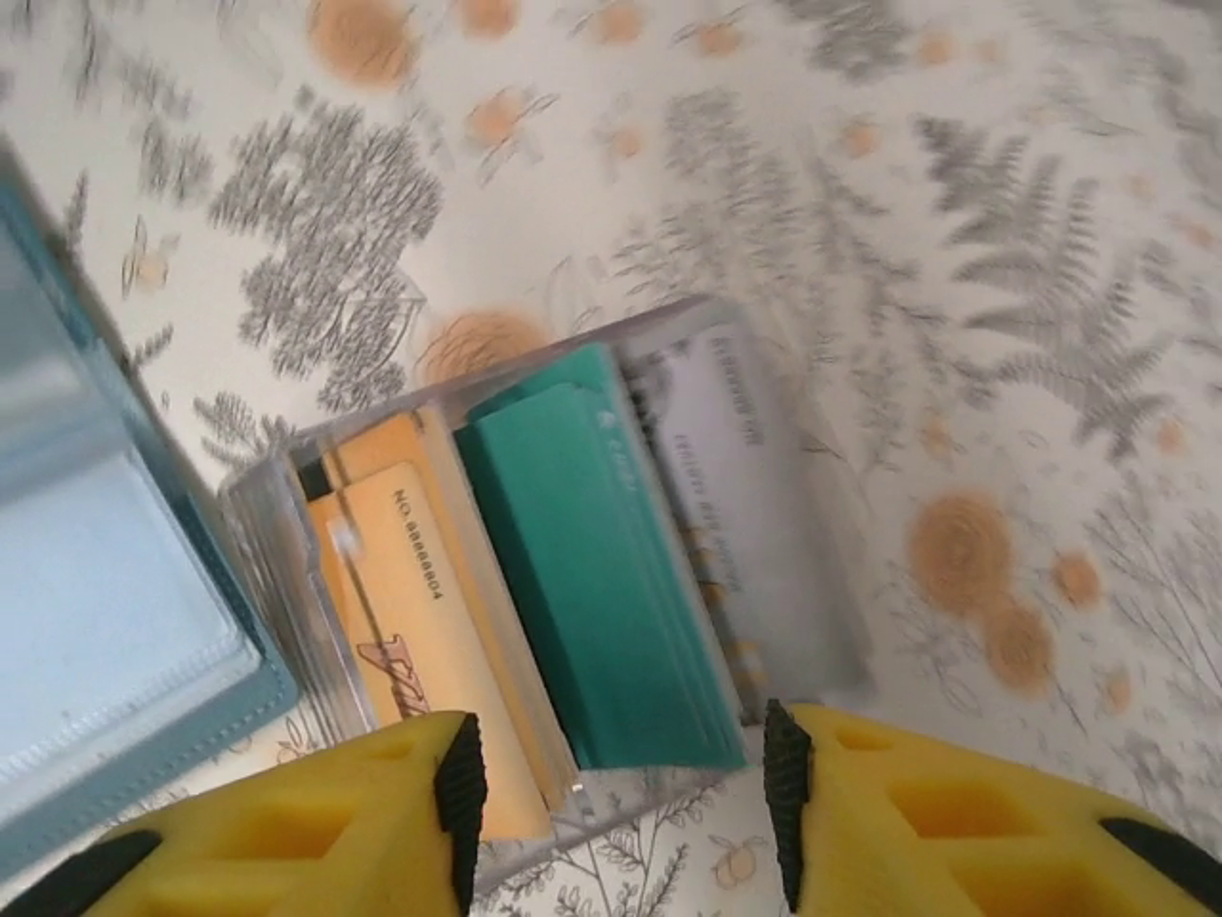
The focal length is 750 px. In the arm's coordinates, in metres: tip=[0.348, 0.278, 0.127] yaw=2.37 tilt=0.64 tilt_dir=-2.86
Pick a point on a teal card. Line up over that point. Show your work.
Teal card: pixel (592, 558)
Where the gripper would land: (513, 664)
Gap right in the image ≈ 0.017 m
Gap up in the image ≈ 0.021 m
Image right, in the arm's axes = (cos(yaw), sin(yaw)) = (cos(2.37), sin(2.37)) = (-0.717, 0.697)
Image up, in the arm's axes = (-sin(yaw), cos(yaw)) = (-0.697, -0.717)
Move = gap right × image right + gap up × image up = 0.017 × (-0.717, 0.697) + 0.021 × (-0.697, -0.717) = (-0.027, -0.003) m
Target = tip + move = (0.348, 0.278) + (-0.027, -0.003) = (0.321, 0.275) m
Distance to move = √((-0.027)² + (-0.003)²) = 0.027 m
Lined up already (within 0.02 m)? 0.027 ≥ 0.02, so no
